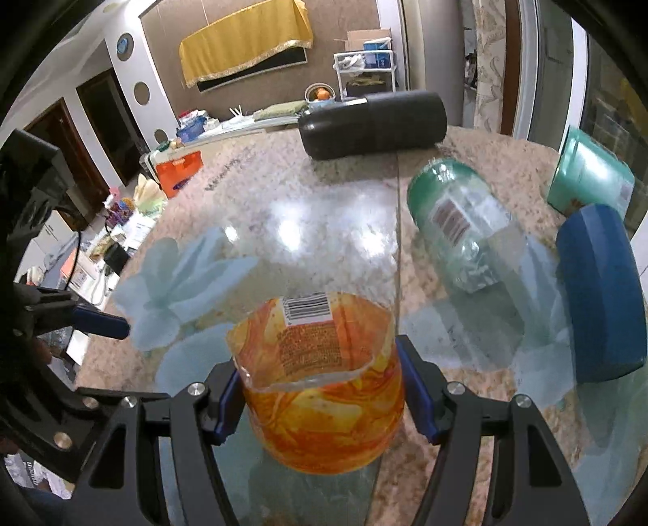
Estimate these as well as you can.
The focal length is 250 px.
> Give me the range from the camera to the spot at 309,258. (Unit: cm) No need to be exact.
19 cm
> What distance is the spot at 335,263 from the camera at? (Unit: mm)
187 mm
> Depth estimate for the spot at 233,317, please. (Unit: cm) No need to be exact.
17 cm
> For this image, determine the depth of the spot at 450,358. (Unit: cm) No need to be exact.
13 cm
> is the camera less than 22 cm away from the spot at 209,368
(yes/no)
Yes
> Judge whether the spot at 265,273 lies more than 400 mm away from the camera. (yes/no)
No
